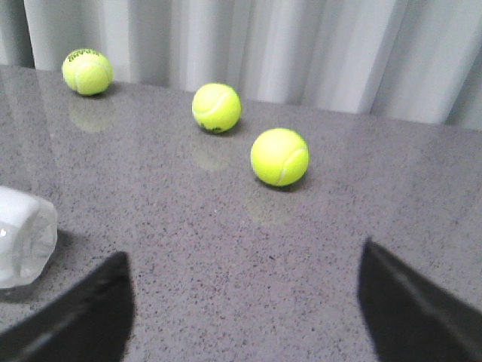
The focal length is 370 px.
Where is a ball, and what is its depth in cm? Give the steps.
Pixel: (280, 154)
Edges: (251, 157), (309, 157)
Apparent size = 309 - 251 = 58 px
Actual size ~ 6.4 cm
Depth = focal length * actual size / apparent size = 370 * 6.4 / 58 = 40.8 cm
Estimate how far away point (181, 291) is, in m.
0.30
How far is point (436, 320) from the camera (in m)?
0.07
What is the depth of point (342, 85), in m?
0.63
